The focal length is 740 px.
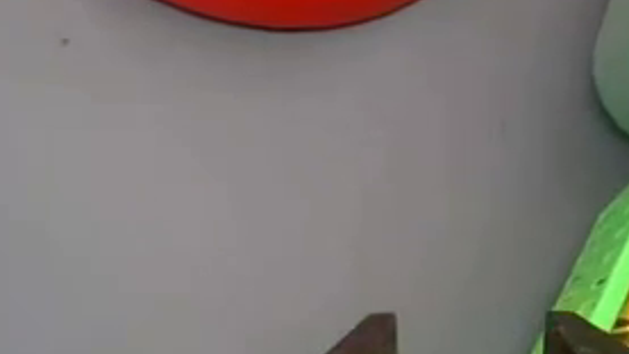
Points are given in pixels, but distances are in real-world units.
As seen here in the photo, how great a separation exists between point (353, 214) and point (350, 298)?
0.073ft

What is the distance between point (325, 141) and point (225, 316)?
0.053m

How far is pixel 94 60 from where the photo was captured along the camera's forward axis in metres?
0.198

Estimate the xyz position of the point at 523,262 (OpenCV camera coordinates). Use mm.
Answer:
(57, 23, 197)

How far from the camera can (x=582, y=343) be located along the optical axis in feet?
0.292

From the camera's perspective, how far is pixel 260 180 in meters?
0.194

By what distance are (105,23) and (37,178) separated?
4.4 cm

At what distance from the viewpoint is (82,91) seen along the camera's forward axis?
0.640 ft

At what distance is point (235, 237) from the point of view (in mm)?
189

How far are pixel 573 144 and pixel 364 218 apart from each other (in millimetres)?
67

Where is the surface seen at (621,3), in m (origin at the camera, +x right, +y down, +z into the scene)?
(0.083, -0.047, 0.194)

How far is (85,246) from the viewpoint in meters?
0.184

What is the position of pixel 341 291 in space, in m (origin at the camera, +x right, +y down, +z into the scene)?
(0.007, 0.029, 0.188)

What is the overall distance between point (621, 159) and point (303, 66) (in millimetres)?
96

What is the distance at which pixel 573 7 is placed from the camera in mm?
223

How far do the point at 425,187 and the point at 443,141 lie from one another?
14mm

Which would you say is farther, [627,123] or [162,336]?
[627,123]

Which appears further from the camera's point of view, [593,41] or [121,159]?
[593,41]

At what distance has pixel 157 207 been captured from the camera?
0.189 meters

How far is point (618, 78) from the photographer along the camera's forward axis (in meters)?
0.194
